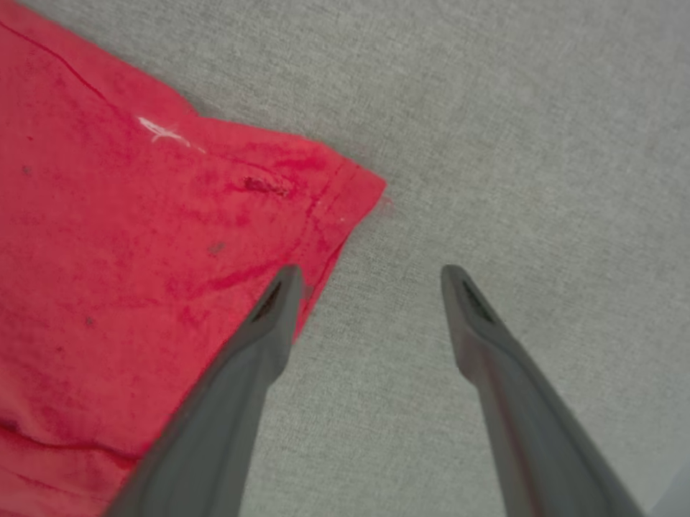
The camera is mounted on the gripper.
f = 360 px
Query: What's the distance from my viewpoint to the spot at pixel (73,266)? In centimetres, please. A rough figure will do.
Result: 14 cm
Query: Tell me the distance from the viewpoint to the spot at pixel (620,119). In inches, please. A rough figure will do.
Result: 6 in
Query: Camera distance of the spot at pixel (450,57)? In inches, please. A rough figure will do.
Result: 5 in
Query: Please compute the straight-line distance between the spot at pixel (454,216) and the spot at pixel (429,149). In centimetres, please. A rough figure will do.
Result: 3 cm
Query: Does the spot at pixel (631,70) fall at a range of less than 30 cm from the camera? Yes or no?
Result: yes
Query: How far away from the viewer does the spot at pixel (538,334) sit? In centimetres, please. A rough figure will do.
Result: 17 cm
